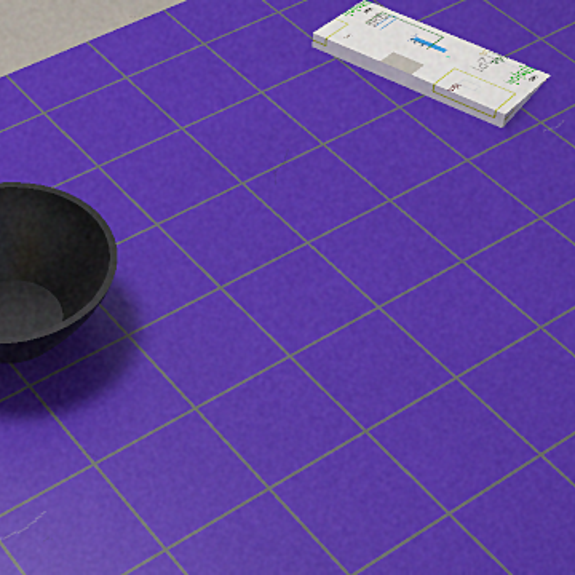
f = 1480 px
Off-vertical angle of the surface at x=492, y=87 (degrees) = 80 deg
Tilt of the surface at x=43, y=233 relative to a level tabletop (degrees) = 58 deg
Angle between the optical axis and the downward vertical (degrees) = 44 deg
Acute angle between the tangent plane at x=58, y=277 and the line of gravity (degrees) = 36 deg
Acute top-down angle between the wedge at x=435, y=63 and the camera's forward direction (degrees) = 60 deg
